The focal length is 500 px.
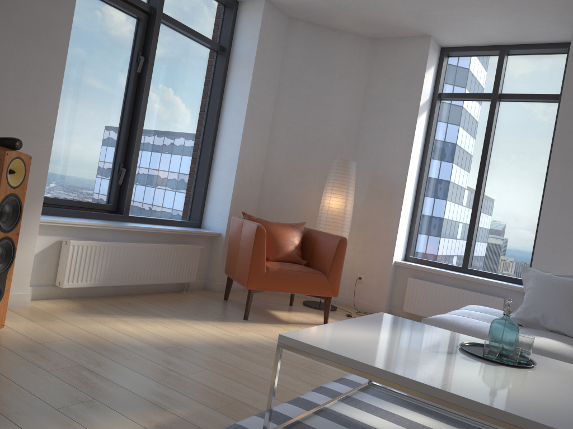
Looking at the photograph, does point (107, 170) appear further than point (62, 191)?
Yes

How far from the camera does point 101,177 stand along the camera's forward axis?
426 centimetres

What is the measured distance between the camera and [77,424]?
1.91 m

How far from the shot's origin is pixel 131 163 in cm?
435

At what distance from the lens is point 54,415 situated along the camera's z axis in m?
1.95

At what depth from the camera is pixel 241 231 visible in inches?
172

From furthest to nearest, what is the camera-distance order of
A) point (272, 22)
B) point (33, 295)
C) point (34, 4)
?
point (272, 22) > point (33, 295) > point (34, 4)

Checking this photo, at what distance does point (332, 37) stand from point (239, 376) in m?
4.01

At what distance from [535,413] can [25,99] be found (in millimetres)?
3238

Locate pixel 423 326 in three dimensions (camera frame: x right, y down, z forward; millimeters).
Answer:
(744, 610, 2699)

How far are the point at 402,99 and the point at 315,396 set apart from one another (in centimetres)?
366

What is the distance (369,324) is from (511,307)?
280cm

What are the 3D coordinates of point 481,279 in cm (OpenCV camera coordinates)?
(188, 63, 479)

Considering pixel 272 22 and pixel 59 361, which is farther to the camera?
pixel 272 22

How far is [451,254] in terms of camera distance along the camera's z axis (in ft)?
17.6

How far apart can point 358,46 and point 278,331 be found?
3.35 meters

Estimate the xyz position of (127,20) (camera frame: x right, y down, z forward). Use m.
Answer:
(-1.36, -1.66, 4.24)

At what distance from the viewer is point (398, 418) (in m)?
2.47

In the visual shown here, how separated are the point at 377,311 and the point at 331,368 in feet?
7.24

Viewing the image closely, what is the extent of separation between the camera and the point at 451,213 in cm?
539

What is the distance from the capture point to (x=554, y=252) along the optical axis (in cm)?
442

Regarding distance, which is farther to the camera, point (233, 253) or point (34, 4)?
point (233, 253)

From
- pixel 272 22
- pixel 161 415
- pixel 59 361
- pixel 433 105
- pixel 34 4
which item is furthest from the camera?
pixel 433 105
